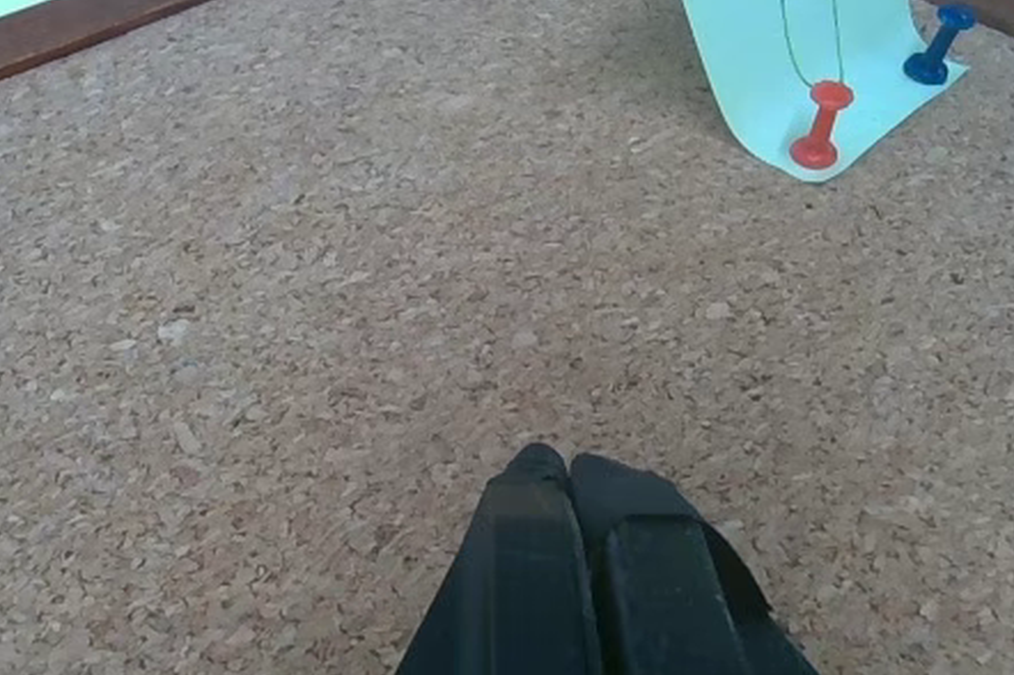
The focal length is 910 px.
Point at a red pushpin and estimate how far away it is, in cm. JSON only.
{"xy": [815, 152], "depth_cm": 14.6}
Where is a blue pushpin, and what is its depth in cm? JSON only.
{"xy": [927, 70], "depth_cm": 16.1}
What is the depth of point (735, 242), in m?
0.135
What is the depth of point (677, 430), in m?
0.113
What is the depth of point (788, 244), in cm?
13.5
